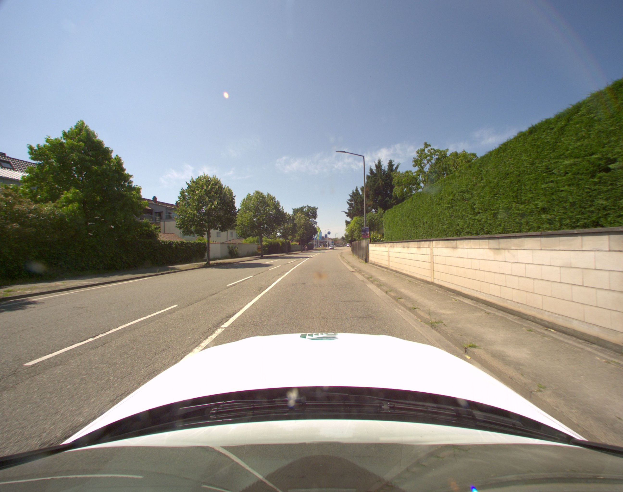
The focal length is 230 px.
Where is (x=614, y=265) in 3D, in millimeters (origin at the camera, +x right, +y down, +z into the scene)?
(3765, 257, 2940)

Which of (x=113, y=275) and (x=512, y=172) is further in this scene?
(x=113, y=275)

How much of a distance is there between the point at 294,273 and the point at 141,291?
6.95 m

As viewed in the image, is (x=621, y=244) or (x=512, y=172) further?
(x=512, y=172)

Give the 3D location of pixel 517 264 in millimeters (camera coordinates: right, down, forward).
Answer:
(3787, 365, 4374)

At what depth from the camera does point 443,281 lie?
7.06m

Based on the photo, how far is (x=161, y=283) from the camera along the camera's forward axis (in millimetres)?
9922

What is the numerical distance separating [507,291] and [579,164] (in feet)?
7.96

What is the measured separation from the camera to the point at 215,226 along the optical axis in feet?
59.7

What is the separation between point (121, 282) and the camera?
1043 centimetres

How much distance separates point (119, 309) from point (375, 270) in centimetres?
1090

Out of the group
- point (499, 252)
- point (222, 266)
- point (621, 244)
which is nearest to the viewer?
point (621, 244)

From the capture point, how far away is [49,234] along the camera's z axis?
38.7 ft

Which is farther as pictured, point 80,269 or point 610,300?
point 80,269

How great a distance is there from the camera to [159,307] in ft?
19.2

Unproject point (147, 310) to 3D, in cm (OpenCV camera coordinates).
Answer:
(-401, 156, 555)

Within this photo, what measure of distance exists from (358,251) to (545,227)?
70.0 feet

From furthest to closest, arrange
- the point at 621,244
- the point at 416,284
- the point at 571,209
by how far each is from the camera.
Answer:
the point at 416,284 > the point at 571,209 > the point at 621,244

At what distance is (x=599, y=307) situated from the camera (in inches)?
122

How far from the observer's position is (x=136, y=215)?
17.1 metres

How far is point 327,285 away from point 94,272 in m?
13.8

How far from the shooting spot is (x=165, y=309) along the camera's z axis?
5717 millimetres

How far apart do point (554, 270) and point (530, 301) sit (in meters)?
0.77
